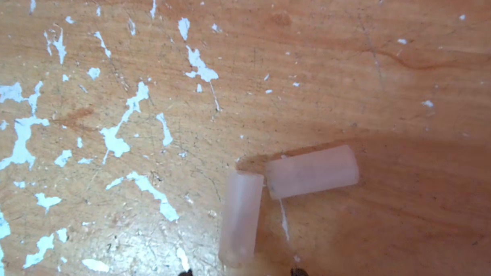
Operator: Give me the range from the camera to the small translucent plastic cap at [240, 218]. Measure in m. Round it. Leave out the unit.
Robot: 0.12
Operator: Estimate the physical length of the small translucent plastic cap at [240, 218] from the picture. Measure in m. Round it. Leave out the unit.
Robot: 0.04
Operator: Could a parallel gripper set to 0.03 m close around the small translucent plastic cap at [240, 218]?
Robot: yes
